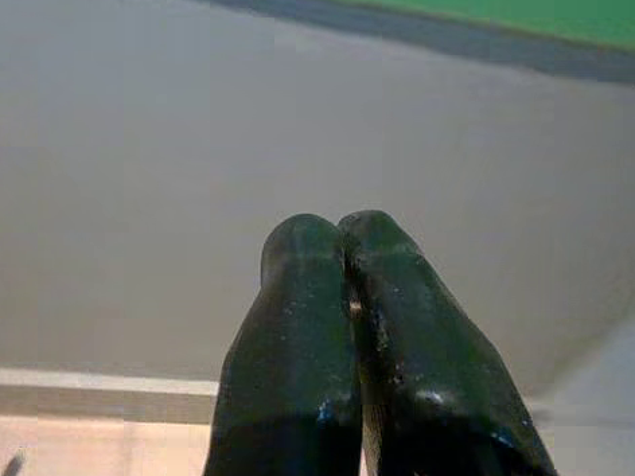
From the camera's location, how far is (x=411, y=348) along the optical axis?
2.51 inches

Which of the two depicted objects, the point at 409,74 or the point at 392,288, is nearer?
the point at 392,288

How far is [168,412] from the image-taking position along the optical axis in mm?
821

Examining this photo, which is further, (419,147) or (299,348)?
(419,147)

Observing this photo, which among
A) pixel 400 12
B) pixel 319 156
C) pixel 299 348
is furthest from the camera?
pixel 319 156

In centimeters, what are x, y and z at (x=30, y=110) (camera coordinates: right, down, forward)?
(-23.4, -10.3, 42.5)

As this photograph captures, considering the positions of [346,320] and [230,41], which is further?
[230,41]

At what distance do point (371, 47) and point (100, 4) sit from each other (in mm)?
195

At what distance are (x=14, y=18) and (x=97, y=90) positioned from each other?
7.5 centimetres

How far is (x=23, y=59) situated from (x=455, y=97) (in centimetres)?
33.2

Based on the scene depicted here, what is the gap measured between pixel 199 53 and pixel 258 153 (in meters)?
0.104

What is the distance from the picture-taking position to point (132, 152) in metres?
0.460

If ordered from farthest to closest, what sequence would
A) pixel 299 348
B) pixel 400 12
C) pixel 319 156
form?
pixel 319 156 > pixel 400 12 > pixel 299 348

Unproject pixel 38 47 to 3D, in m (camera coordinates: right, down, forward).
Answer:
(-0.207, -0.141, 0.385)

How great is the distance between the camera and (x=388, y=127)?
445 mm

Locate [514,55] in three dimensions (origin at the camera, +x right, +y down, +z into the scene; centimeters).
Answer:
(14.5, -13.4, 39.6)

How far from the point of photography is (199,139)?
0.451 m

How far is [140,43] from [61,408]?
633 mm

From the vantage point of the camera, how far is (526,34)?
1.252 feet

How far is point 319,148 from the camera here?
46.1cm

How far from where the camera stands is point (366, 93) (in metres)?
0.421

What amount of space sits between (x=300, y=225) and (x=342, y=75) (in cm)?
34.6

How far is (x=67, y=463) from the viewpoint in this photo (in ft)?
2.649
